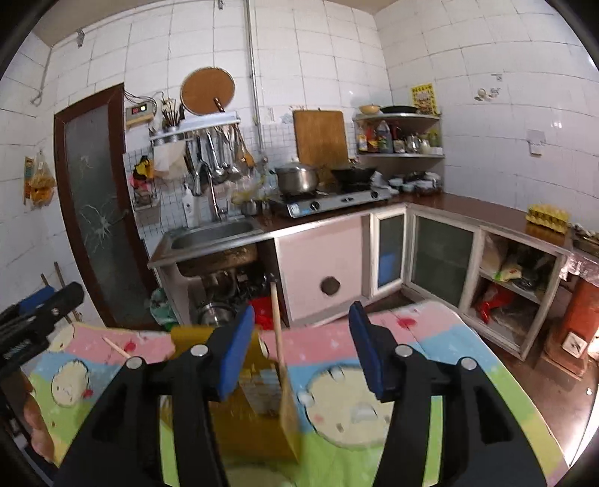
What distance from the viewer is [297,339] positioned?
1.294ft

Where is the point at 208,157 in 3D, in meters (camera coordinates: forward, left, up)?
(1.285, 0.571, 0.551)

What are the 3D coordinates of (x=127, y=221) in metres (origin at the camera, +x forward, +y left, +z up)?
(1.236, 1.167, 0.167)

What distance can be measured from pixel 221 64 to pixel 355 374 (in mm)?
1802

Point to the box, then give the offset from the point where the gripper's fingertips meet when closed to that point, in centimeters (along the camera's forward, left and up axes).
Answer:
(258, 405), offset (10.8, 5.3, -16.4)

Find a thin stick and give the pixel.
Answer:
(116, 347)

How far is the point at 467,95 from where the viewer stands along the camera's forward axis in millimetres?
1097

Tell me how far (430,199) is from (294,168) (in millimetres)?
985

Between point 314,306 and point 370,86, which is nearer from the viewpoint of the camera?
point 314,306

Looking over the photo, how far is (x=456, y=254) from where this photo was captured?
1.128 meters

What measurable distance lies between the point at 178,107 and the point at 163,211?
2.310ft

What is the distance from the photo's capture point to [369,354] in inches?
3.07

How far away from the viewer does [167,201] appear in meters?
1.319

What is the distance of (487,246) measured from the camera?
948 millimetres

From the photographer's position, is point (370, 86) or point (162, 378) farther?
point (370, 86)

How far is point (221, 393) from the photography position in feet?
0.200

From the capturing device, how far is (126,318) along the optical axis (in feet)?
4.589

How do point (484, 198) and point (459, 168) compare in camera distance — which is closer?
point (484, 198)

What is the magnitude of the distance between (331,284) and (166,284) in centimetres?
92.8
